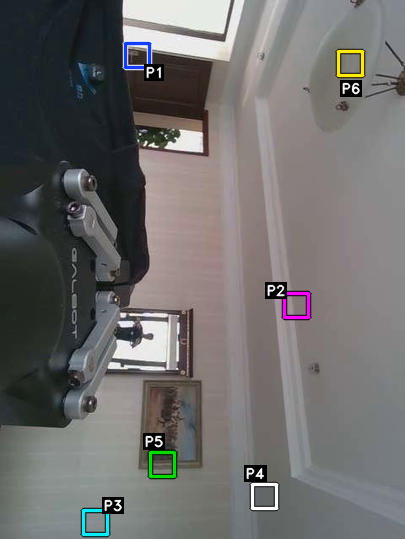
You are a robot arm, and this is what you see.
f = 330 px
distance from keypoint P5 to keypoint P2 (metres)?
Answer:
1.97 m.
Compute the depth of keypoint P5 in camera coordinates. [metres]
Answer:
3.11 m.
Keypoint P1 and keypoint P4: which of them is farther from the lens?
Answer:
Keypoint P1.
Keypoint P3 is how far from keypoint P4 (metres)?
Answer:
1.49 m.
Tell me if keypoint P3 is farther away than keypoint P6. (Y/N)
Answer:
Y.
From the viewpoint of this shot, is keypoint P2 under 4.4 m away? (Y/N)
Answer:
Y.
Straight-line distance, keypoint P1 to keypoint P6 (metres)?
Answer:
3.78 m.
